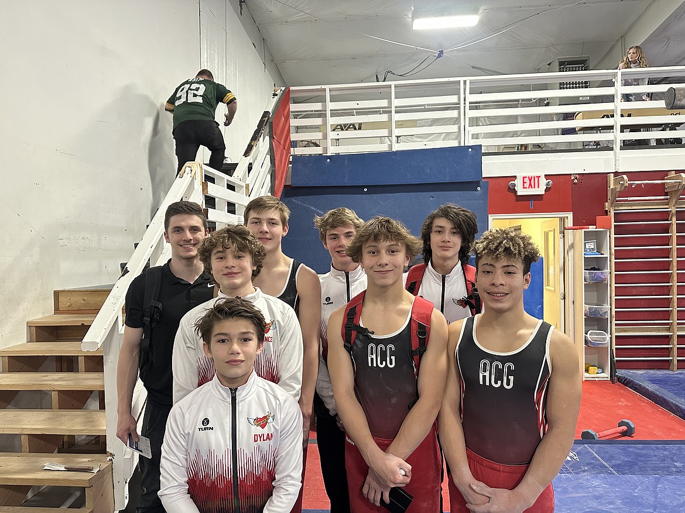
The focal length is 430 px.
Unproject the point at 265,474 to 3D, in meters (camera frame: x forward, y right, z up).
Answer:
(1.55, -0.28, -0.79)

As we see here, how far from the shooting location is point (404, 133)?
20.5 ft

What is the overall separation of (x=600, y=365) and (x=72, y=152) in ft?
23.7

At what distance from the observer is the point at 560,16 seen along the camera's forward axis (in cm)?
903

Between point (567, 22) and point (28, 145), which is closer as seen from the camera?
point (28, 145)

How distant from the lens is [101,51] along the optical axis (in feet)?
14.0

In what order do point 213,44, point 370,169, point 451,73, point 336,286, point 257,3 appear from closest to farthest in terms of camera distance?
point 336,286, point 370,169, point 213,44, point 257,3, point 451,73

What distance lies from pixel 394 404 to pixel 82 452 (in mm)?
2303

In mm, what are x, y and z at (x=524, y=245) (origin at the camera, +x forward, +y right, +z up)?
(1628, 687, 40)

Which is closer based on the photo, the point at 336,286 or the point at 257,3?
the point at 336,286

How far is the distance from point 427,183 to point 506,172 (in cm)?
151

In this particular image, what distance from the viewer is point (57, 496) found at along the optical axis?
2.73m

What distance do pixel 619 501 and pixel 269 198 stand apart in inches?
101

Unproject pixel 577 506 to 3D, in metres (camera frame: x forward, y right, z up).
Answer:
(2.39, 1.31, -1.39)

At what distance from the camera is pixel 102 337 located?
2316 millimetres

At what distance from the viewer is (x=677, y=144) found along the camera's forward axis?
6.97 m

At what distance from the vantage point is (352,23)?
9.24 m

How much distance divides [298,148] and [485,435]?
527 cm

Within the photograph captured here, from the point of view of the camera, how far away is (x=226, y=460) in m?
1.52

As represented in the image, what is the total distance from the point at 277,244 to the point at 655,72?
6946mm

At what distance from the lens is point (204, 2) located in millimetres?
6621

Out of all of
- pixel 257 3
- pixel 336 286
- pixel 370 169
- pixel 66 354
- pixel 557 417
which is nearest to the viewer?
pixel 557 417
